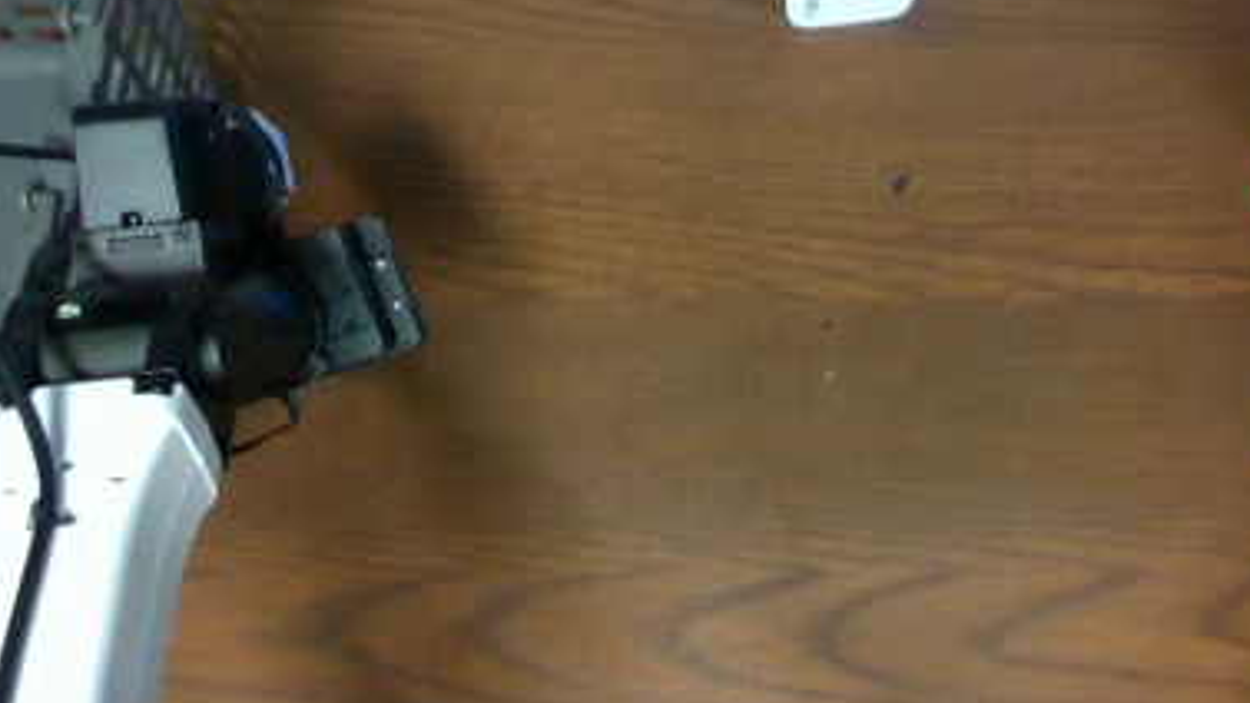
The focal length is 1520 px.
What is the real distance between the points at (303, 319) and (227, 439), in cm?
13.3
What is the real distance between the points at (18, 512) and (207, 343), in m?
0.092
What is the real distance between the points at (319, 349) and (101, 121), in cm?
16.5
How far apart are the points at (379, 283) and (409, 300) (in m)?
0.017
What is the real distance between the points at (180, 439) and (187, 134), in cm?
15.1
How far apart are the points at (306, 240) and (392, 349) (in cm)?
6.7
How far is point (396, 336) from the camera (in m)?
0.738
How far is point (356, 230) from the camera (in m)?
0.739
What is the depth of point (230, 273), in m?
0.667
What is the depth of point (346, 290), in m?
0.716
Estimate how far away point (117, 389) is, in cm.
52.2
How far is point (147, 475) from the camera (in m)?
0.504
